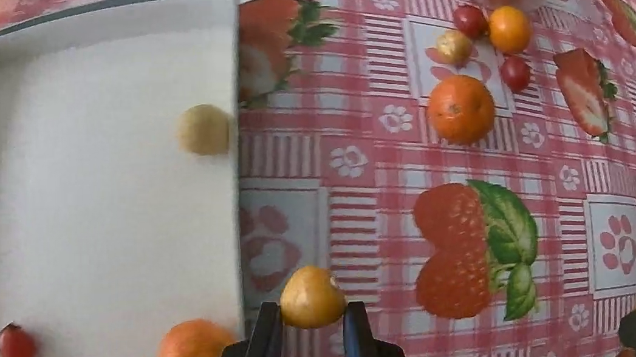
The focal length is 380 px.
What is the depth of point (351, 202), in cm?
20.2
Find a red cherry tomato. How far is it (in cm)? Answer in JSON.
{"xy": [16, 345], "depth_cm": 14.8}
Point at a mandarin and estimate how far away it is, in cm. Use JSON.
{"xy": [195, 351], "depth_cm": 15.1}
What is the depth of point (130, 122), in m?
0.196
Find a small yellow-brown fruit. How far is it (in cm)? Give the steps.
Position in the image: (312, 297)
Endpoints: (305, 266), (318, 328)
Span in the image = sqrt((318 - 305)^2 + (328 - 266)^2) = 63 px
Physical span ≈ 2.0 cm
Distance from the camera = focal length * physical span / span in the image = 380 * 2.0 / 63 = 12.1 cm
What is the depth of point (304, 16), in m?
0.223
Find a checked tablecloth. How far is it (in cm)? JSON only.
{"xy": [430, 166], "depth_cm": 21.1}
